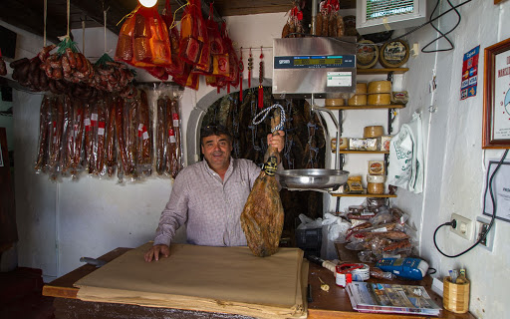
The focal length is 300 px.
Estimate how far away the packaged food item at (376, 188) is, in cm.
280.9
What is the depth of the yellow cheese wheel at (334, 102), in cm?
272.4
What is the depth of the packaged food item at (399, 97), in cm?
259.4
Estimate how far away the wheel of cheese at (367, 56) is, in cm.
262.1
